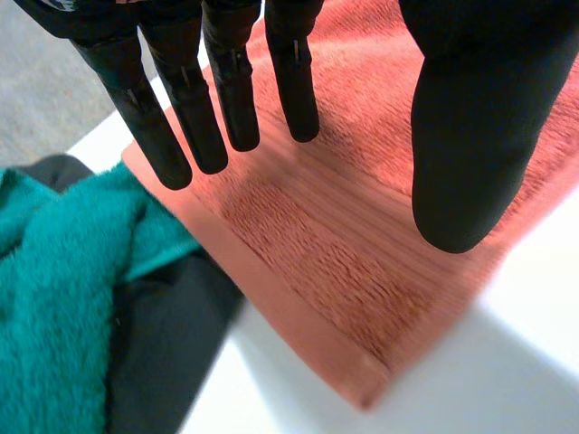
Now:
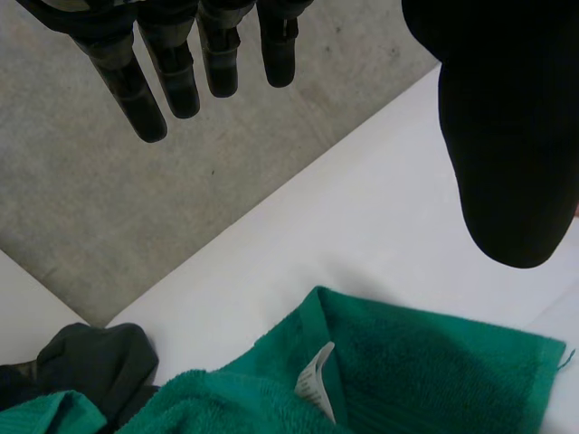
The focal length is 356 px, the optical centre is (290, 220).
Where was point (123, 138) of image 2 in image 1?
out of view
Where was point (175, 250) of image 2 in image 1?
[87, 109]
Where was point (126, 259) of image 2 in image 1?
[28, 119]
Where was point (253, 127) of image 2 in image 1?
out of view
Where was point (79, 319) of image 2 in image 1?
out of view
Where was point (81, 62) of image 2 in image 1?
out of view
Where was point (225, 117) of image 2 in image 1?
out of view
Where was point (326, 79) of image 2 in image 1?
out of view
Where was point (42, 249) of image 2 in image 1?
out of view
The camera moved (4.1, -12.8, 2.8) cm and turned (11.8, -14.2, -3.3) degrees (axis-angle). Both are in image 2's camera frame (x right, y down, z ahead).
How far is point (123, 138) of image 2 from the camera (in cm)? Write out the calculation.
In image 1: out of view, so can't triangulate
Estimated depth ≈ 60.5 cm
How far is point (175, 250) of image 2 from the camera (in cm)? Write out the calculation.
In image 1: (87, 109)
Lens distortion: small
With the camera's turn undone = (87, 109) rotated by (-11.8, 14.2, 3.3) degrees = (201, 185)
Shift in y = 185 − 250 = -65 px
Pixels from centre = 185 − 220 = -35 px
Depth = (focal length × move down − pixels from centre × move ahead) / shift = (356 × (-12.8) − (-35) × 2.8) / (-65) = (-4556.8 − (-98)) / (-65) = -4458.8 / (-65) = 68.6 cm
